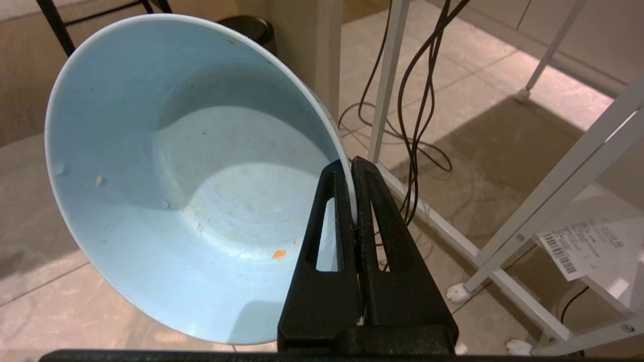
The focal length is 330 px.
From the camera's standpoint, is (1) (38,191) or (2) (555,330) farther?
(1) (38,191)

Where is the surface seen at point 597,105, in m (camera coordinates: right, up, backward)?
(1.012, 0.287, -1.176)

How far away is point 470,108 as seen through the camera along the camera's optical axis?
116.9cm

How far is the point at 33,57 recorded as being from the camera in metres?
1.452

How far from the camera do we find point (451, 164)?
1013 mm

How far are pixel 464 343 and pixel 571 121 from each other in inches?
35.54

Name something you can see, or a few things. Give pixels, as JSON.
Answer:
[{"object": "pale-blue bowl", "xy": [191, 171]}]

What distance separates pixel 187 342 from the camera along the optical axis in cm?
72.8

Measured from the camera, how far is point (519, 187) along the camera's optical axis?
37.82 inches

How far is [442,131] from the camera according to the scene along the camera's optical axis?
110.0cm

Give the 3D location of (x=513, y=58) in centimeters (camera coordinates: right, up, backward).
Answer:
(80.9, 53.2, -135.8)

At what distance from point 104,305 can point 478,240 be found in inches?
37.34

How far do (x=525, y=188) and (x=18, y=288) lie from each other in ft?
4.547

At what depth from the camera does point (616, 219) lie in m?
0.545

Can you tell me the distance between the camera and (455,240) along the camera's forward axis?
0.701 meters

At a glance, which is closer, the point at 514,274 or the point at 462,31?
the point at 514,274

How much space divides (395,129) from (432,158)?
0.544ft

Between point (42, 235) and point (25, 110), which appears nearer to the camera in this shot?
point (42, 235)
